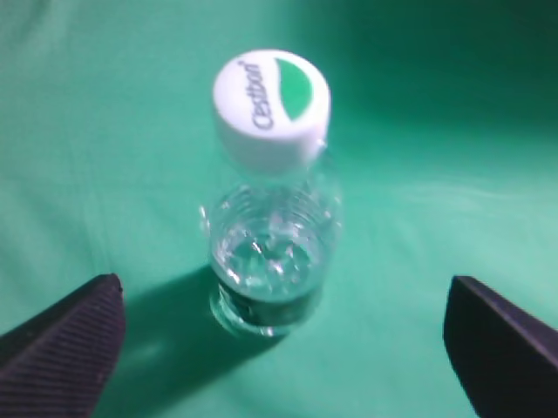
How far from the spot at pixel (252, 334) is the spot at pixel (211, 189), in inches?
The direct distance between the spot at pixel (211, 189) and the spot at pixel (252, 334) works out to 4.1 inches.

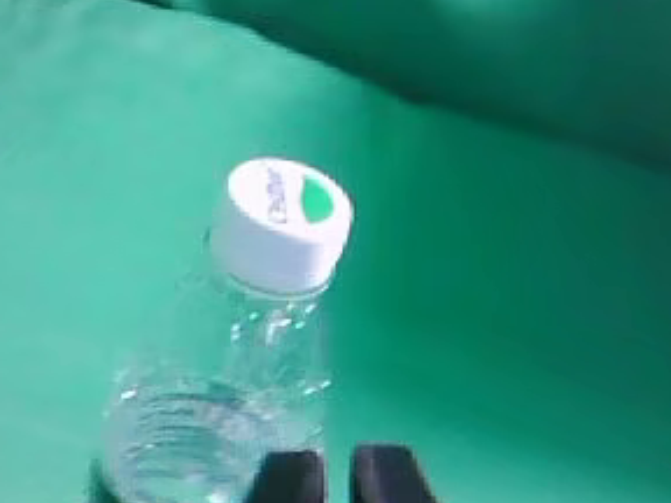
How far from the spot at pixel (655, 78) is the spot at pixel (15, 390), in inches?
The direct distance between the spot at pixel (15, 390) and the spot at pixel (655, 78) works out to 18.6 inches.

